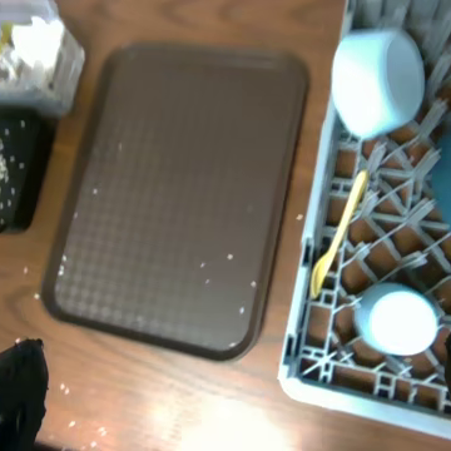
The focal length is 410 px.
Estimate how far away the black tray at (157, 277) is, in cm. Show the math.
Real span ≈ 40.9 cm
Opposite edges: (142, 340), (216, 47)
Apparent span = √((216 - 142)² + (340 - 47)²) = 302 px
Depth = focal length · real span / apparent span = 410 · 40.9 / 302 = 55.5 cm
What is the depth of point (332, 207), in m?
0.500
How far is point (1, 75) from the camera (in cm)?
59.5
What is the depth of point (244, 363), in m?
0.487
